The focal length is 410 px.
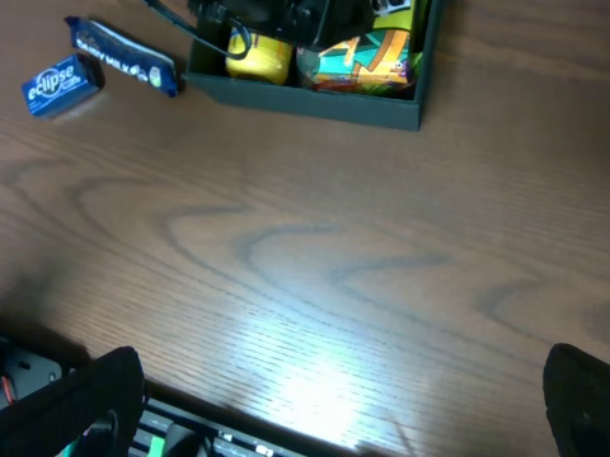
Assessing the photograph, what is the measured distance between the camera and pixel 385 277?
1.255ft

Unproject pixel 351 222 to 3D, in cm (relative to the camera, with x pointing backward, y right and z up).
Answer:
(-39.3, 4.5, 0.6)

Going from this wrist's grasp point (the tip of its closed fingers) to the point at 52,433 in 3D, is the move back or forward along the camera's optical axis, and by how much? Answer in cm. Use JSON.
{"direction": "back", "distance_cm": 2.4}

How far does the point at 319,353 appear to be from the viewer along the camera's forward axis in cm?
39.6

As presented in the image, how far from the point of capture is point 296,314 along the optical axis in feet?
1.32

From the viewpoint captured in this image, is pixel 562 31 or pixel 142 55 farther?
pixel 142 55

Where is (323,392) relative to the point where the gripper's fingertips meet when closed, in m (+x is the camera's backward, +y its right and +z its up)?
(-0.300, 0.011, -0.123)

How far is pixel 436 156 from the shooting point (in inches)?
14.74

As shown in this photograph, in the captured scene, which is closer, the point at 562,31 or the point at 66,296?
the point at 562,31

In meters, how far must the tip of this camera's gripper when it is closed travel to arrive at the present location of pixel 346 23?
0.28

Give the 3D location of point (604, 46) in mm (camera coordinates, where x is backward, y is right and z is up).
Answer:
(-340, 264, 161)

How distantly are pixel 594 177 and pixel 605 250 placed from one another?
0.07 m

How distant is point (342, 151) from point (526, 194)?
173 millimetres

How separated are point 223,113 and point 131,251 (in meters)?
0.18

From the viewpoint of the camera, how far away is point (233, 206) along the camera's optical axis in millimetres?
425

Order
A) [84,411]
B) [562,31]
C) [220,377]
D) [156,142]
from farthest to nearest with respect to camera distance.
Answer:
[156,142], [220,377], [562,31], [84,411]

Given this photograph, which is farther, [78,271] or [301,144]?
[78,271]

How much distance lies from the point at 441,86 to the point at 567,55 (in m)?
0.11

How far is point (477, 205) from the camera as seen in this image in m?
0.36

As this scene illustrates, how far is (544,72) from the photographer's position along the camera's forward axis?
1.156 ft

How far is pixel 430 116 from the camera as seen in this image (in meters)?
0.38

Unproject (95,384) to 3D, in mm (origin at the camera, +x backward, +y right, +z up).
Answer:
(-82, -40, -30)

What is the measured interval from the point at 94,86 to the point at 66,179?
10.7 centimetres

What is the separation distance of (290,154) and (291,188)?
0.112 ft

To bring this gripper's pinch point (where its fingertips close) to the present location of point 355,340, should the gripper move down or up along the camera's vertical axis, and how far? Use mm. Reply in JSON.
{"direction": "down", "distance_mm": 72}

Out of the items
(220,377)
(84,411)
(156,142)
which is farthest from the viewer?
(156,142)

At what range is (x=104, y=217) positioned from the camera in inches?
18.20
